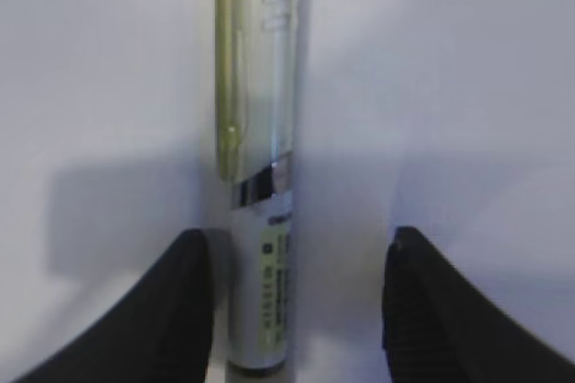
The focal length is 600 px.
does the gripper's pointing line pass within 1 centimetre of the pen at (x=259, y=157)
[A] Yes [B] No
B
